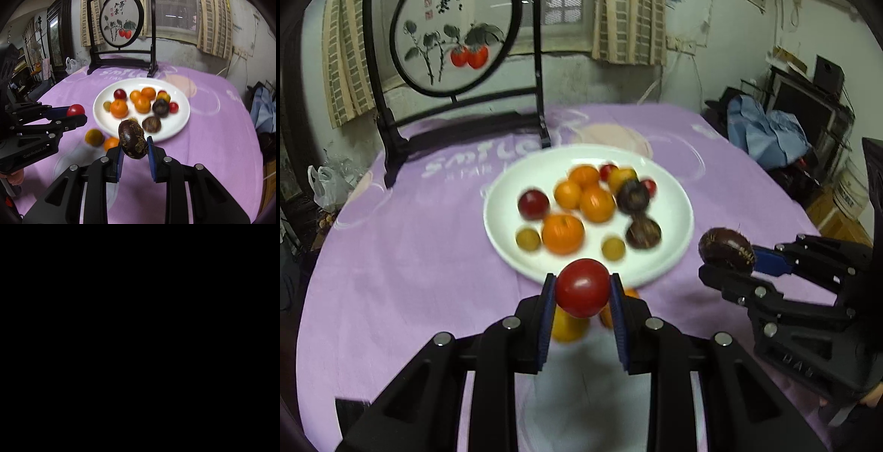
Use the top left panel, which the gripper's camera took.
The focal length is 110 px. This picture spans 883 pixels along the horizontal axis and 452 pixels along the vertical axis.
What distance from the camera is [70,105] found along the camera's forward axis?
32.4cm

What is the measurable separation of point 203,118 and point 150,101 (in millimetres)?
161

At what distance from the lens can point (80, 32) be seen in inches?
33.07

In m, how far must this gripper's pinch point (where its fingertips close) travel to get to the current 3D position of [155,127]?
0.10

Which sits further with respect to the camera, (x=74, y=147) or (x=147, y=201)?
(x=74, y=147)

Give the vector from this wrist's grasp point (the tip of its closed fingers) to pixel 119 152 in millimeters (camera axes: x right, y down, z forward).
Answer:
(-16, 0, -37)

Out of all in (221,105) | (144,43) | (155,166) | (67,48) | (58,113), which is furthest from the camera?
(67,48)

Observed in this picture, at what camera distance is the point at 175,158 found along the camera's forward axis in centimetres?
18.8

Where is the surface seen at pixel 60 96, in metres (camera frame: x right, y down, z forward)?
(-0.320, -0.070, 0.363)

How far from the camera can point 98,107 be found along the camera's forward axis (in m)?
0.27

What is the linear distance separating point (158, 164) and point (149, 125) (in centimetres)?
14.7

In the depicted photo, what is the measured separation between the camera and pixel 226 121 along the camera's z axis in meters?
0.23

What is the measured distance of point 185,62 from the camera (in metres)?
0.89

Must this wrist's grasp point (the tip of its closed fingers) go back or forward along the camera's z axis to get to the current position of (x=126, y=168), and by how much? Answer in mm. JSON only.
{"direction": "forward", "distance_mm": 51}

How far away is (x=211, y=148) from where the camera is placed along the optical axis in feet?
0.61

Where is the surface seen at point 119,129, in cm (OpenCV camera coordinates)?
(-1.8, 1.7, 10.8)

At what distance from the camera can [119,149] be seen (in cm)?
9.5

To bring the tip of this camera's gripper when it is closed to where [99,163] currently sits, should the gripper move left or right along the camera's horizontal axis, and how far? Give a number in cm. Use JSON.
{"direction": "left", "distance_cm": 3.0}

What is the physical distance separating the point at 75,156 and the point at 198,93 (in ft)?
1.36

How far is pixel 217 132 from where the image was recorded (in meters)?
0.21

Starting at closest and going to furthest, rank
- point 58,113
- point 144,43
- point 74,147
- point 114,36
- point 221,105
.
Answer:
point 58,113 < point 74,147 < point 221,105 < point 114,36 < point 144,43

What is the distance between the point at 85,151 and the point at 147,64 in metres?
0.42

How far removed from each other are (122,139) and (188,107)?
21.3cm

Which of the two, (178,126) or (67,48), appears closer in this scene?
(178,126)

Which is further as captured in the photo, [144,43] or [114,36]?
[144,43]

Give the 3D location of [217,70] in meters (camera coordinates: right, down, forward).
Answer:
(0.807, -0.429, 0.766)

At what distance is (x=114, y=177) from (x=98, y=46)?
4.757 feet
